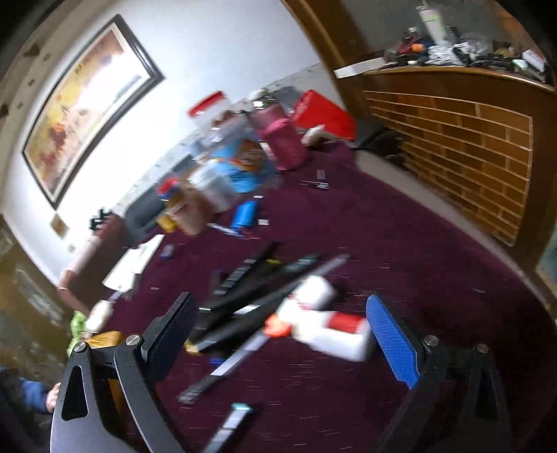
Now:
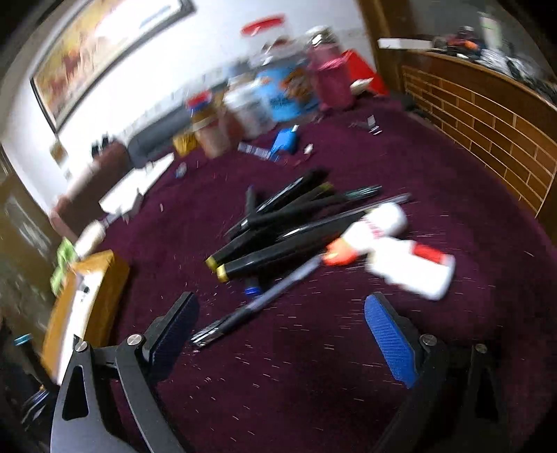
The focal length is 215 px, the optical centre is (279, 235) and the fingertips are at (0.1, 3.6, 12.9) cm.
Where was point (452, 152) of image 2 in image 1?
[392, 197]
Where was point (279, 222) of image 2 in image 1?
[234, 302]
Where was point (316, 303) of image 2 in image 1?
[266, 368]
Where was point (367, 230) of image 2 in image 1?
[296, 305]
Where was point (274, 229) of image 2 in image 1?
[230, 309]
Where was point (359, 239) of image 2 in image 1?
[289, 315]
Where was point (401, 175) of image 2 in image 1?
[344, 233]
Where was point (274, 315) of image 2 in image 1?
[235, 379]
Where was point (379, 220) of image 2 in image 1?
[307, 295]
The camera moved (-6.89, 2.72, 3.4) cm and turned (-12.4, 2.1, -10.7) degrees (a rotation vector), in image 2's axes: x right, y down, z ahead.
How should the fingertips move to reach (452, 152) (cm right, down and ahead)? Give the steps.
In image 1: (392, 197)
Lens distortion: too large to triangulate
Estimated depth ≈ 15.8 cm
Right of the camera ≈ 18.2 cm
Down from the camera ≈ -8.8 cm
From the fingertips = (right, down, depth) − fingertips = (18.2, -8.8, 15.8) − (0.1, 3.6, 12.9) = (18.1, -12.4, 2.9) cm
Between the fingers? no
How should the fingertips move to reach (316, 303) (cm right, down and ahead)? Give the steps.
In image 1: (266, 368)
Lens distortion: too large to triangulate
Estimated depth ≈ 16.2 cm
Right of the camera ≈ 2.9 cm
Down from the camera ≈ 5.4 cm
From the fingertips = (right, down, depth) − fingertips = (2.9, 5.4, 16.2) − (0.1, 3.6, 12.9) = (2.8, 1.8, 3.3) cm
Between the fingers? no
